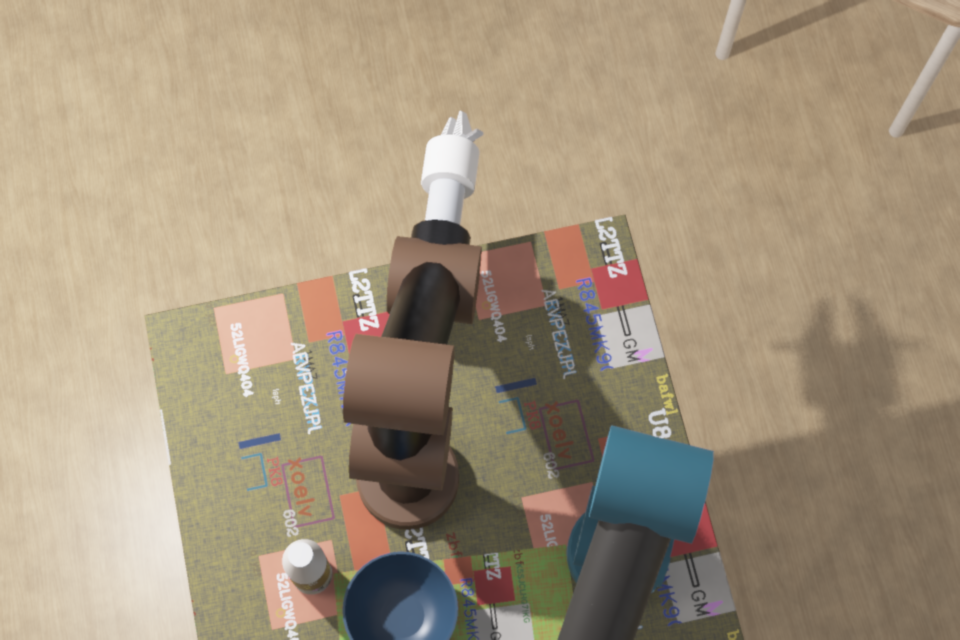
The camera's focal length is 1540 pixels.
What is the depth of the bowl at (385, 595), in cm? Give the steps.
True size: about 14.1 cm
Edge pixels: (345, 595), (455, 595)
Size in pixels = 455 - 345 = 110 px
Distance from the camera = focal length * true size / size in pixels = 1540 * 14.1 / 110 = 197.4 cm
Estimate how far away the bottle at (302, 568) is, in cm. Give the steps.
True size: about 5.2 cm
Edge pixels: (288, 576), (326, 557)
Size in pixels = sqrt((326 - 288)^2 + (576 - 557)^2) = 42 px
Distance from the camera = focal length * true size / size in pixels = 1540 * 5.2 / 42 = 190.7 cm
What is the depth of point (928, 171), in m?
3.041
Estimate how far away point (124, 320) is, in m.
2.936
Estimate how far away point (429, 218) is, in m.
2.048
